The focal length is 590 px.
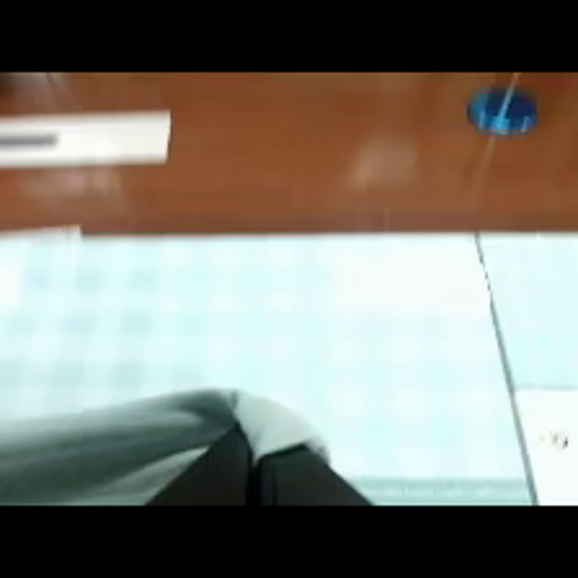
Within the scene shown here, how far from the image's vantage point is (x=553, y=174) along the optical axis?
3.092ft

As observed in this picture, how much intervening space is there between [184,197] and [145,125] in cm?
19.3

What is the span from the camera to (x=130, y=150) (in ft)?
3.280

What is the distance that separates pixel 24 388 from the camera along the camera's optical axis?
0.756 metres

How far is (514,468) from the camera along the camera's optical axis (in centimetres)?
68.1

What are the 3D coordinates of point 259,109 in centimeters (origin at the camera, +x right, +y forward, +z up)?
(1.5, 105.1, 37.7)

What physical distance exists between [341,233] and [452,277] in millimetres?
172

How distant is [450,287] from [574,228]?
0.741 ft

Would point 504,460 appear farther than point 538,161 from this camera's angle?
No

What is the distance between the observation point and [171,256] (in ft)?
2.853

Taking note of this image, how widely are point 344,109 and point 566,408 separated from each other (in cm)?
61.8

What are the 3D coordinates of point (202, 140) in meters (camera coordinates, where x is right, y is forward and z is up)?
(-0.082, 1.010, 0.310)

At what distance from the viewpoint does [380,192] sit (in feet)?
3.056

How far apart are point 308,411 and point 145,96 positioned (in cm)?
68.2

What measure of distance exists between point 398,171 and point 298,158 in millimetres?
165

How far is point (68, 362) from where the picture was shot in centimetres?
77.5

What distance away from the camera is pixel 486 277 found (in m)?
0.834

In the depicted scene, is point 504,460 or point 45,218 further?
point 45,218

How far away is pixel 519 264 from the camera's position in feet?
2.772

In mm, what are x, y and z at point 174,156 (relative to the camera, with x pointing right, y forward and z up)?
(-128, 990, 278)
